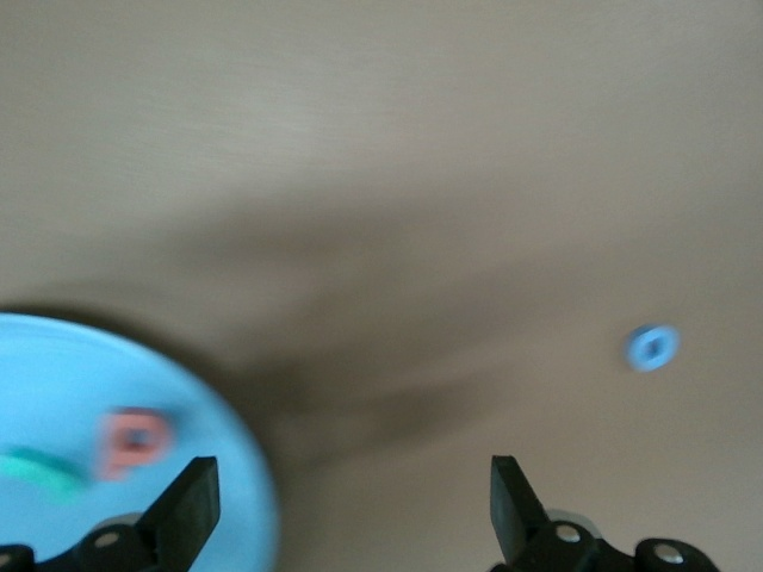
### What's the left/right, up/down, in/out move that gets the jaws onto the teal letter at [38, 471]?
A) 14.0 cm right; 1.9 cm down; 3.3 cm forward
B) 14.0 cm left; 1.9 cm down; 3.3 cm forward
B

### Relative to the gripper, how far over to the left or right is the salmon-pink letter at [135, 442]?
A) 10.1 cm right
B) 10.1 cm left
B

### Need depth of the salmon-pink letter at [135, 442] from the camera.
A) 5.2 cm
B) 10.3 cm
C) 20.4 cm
C

